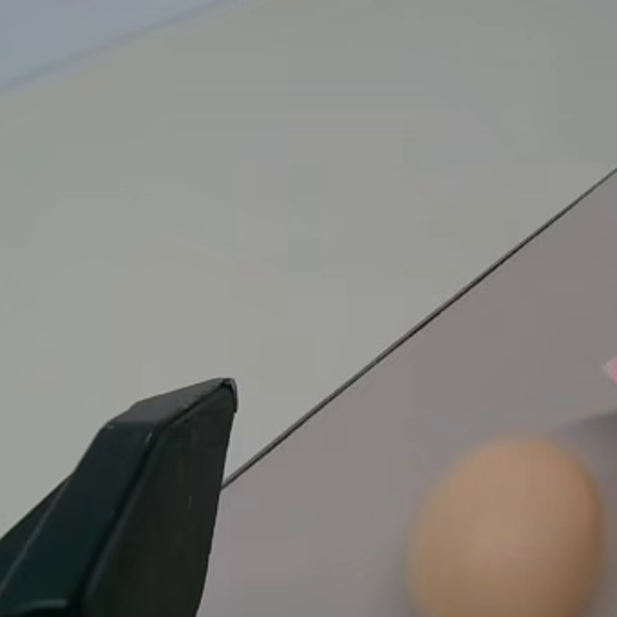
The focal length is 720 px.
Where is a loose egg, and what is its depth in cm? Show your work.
Position in the image: (507, 543)
Endpoints: (406, 550), (601, 550)
Apparent size = 601 - 406 = 195 px
True size ~ 3.9 cm
Distance from the camera = focal length * true size / apparent size = 720 * 3.9 / 195 = 14.4 cm
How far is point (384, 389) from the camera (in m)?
0.215
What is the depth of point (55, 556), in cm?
6.2
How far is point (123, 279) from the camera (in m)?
0.278
